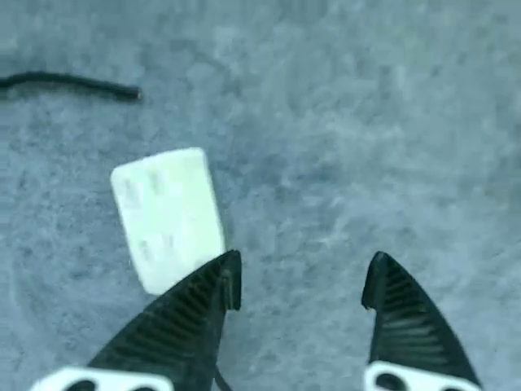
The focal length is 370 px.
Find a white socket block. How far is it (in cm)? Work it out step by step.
Pixel: (164, 191)
Edges: (125, 233), (217, 208)
Apparent size = √((217 - 125)² + (233 - 208)²) = 95 px
Actual size ≈ 3.9 cm
Distance = focal length × actual size / apparent size = 370 × 3.9 / 95 = 15.2 cm
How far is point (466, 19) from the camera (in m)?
0.119
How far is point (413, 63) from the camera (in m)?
0.124
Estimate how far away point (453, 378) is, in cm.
8.1
